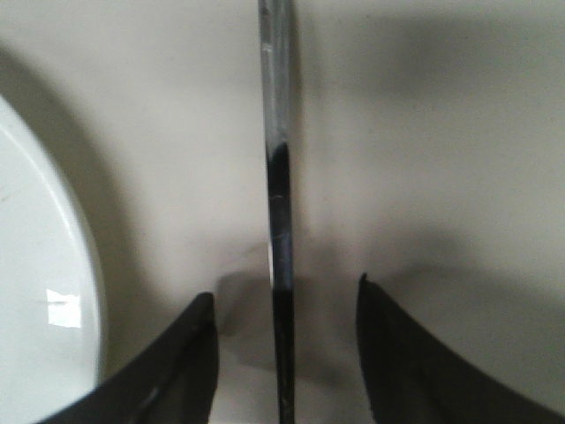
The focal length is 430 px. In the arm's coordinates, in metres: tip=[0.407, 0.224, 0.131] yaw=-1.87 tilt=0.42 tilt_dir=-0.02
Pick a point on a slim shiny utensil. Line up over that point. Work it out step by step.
Slim shiny utensil: at (275, 139)
Going straight down, the gripper lands at: (294, 313)
Error right in the image ~ -0.004 m
Error up in the image ~ 0.050 m
Image right, in the arm's axes = (cos(yaw), sin(yaw)) = (cos(-1.87), sin(-1.87)) = (-0.295, -0.956)
Image up, in the arm's axes = (-sin(yaw), cos(yaw)) = (0.956, -0.295)
Move = error right * image right + error up * image up = -0.004 * (-0.295, -0.956) + 0.050 * (0.956, -0.295) = (0.049, -0.011) m
New position = tip + move = (0.407, 0.224) + (0.049, -0.011) = (0.456, 0.213) m
Length of the move = sqrt(0.049**2 + (-0.011)**2) = 0.050 m
Lined up already (within 0.02 m)? 0.050 >= 0.02, so no
